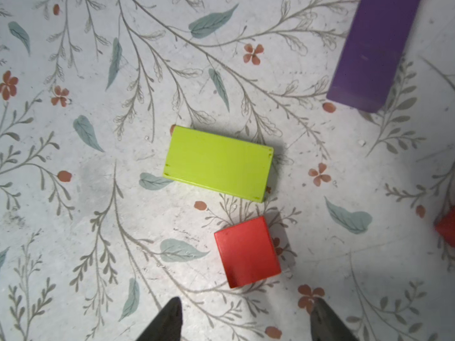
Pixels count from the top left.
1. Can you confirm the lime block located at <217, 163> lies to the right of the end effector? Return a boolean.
false
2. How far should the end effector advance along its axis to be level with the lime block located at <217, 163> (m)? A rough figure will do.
0.05 m
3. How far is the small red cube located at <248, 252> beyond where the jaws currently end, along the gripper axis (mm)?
27 mm
